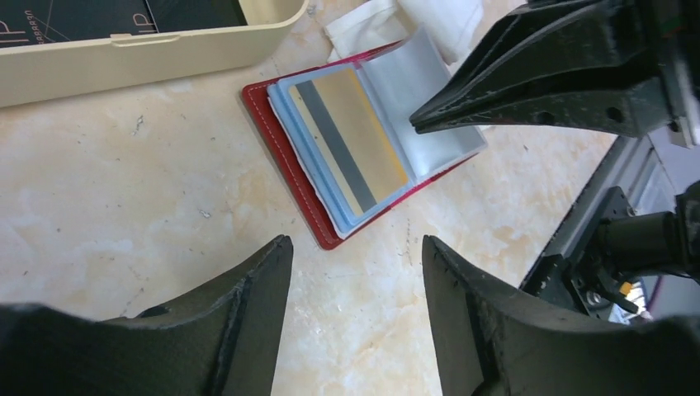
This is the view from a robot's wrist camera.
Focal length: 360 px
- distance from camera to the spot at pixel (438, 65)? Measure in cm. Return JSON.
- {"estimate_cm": 26.9}
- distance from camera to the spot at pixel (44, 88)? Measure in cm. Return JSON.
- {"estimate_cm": 13.7}
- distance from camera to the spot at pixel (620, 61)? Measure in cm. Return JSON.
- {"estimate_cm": 12.3}
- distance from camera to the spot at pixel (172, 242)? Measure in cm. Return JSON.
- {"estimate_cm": 16.4}
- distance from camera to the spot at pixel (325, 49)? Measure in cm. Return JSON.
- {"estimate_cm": 24.2}
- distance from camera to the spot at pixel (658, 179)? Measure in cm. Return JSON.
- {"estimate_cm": 55.4}
